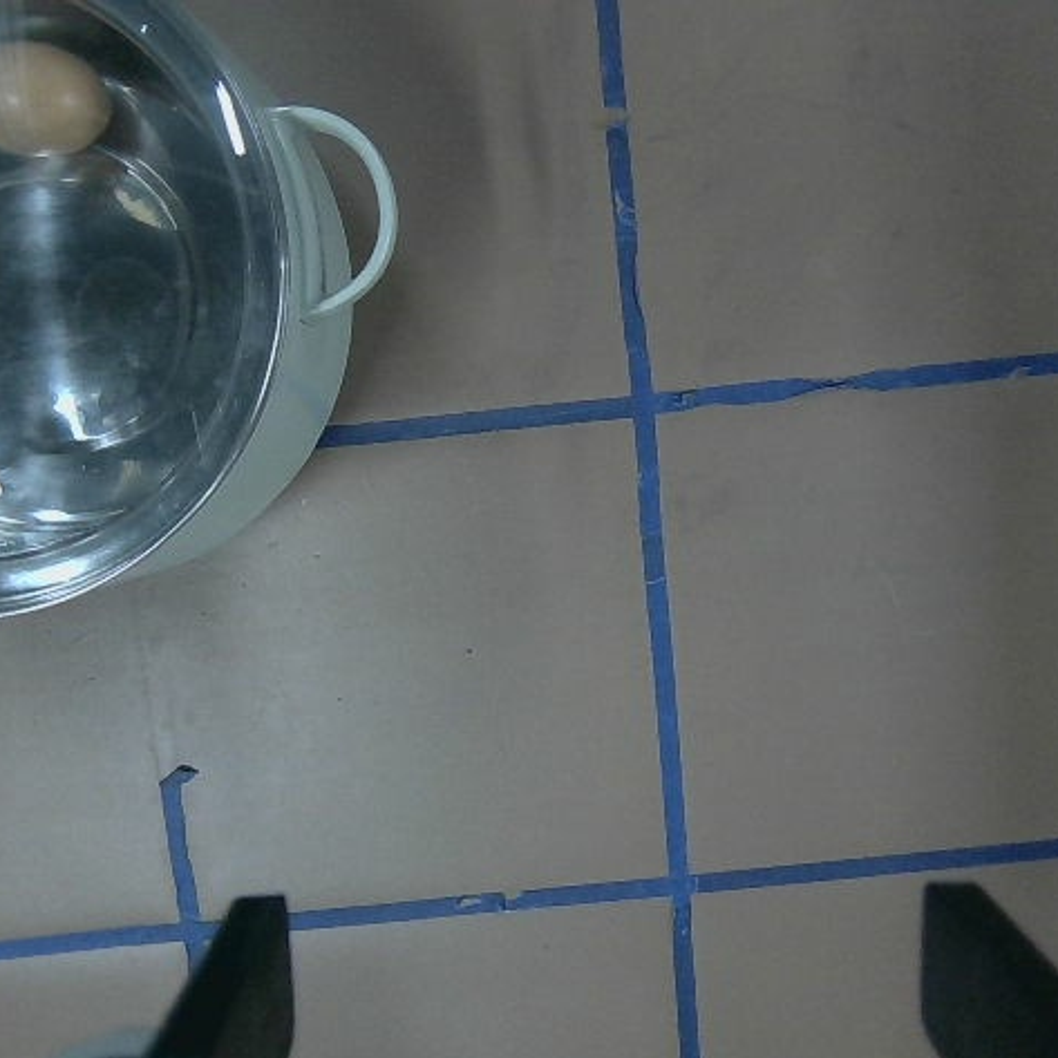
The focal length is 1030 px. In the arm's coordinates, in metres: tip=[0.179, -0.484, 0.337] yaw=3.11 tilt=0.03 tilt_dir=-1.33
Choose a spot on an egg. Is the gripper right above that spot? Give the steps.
Egg: at (32, 99)
Where the gripper would land: (554, 611)
Offset right in the picture ≈ -0.199 m
Offset up in the picture ≈ 0.214 m
Picture right, in the arm's axes = (cos(yaw), sin(yaw)) = (cos(3.11), sin(3.11)) = (-1.000, 0.032)
Picture up, in the arm's axes = (-sin(yaw), cos(yaw)) = (-0.032, -1.000)
Move = offset right × picture right + offset up × picture up = -0.199 × (-1.000, 0.032) + 0.214 × (-0.032, -1.000) = (0.192, -0.220) m
Goal = tip + move = (0.179, -0.484) + (0.192, -0.220) = (0.371, -0.704) m
Length of the move = √(0.192² + (-0.220)²) = 0.292 m
Lined up (within 0.02 m)? 0.292 ≥ 0.02, so no
